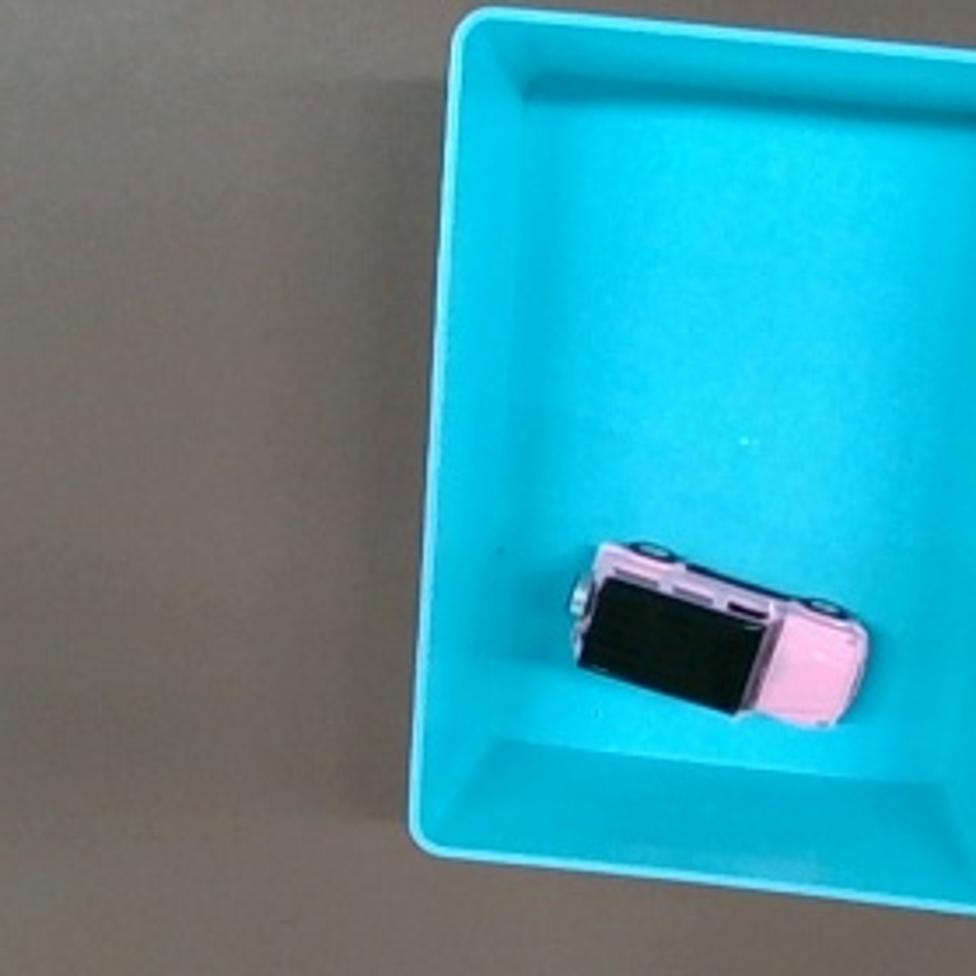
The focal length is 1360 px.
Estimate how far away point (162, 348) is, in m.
0.598
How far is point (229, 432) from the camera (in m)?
0.605
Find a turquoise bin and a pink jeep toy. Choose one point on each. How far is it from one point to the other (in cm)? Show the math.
Turquoise bin: at (774, 285), depth: about 57.6 cm
Pink jeep toy: at (666, 624), depth: about 56.1 cm
Gap across the image: about 15.0 cm
Depth gap = 57.6 - 56.1 = 1.5 cm
Straight-line distance = sqrt(gap across the image^2 + depth gap^2) = sqrt(15.0^2 + 1.5^2) = 15.1 cm
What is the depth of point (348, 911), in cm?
65.4
